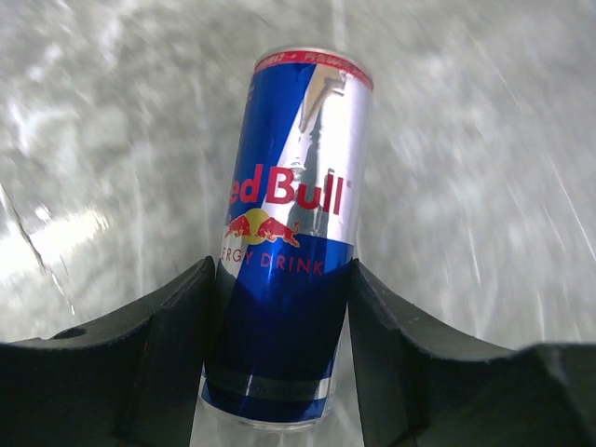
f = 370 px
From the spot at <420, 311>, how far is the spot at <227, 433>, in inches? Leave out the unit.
4.6

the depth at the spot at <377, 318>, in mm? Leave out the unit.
92

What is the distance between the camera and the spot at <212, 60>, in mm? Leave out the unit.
169

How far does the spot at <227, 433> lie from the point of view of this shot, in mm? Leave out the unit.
163

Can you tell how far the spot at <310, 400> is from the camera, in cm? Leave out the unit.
12.3

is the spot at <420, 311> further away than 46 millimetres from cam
yes

